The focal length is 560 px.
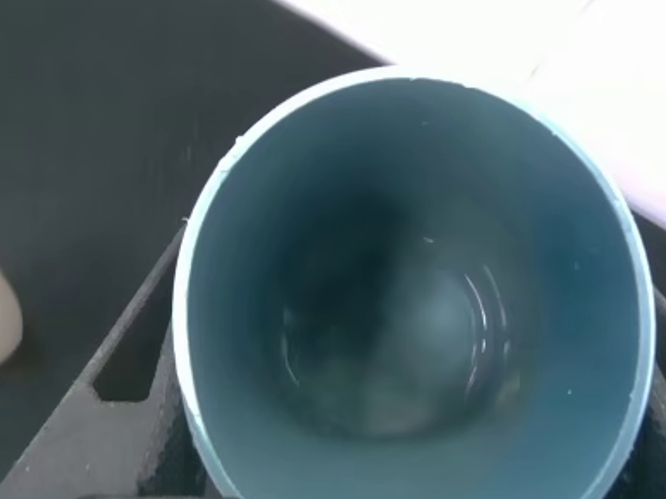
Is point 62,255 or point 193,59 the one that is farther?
point 193,59

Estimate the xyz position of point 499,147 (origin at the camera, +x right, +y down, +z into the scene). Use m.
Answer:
(0.030, -0.018, 0.098)

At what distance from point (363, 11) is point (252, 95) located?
134 mm

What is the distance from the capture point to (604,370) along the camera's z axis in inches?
3.54

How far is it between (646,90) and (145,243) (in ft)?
1.364

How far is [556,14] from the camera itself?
43.4cm

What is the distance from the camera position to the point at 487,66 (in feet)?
1.635

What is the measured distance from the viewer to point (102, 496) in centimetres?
6.9

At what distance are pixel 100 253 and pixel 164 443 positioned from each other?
0.370 metres

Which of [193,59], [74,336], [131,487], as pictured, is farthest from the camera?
[193,59]

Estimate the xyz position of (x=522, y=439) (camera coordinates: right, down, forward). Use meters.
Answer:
(0.036, 0.036, 0.103)

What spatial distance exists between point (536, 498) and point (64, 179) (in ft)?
1.395

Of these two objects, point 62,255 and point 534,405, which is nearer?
point 534,405

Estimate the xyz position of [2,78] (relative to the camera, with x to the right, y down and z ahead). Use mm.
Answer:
(-261, -135, 448)

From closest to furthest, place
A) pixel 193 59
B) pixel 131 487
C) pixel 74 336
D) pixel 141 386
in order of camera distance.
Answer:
1. pixel 131 487
2. pixel 141 386
3. pixel 74 336
4. pixel 193 59

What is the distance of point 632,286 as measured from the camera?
8.3cm

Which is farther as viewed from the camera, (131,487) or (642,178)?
(642,178)

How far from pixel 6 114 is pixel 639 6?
48.3 cm

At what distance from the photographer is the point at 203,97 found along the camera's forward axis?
478 mm

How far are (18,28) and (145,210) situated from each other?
0.639 feet

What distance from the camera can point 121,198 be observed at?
432 mm

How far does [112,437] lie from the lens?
78 mm

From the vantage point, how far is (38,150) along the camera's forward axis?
1.421ft
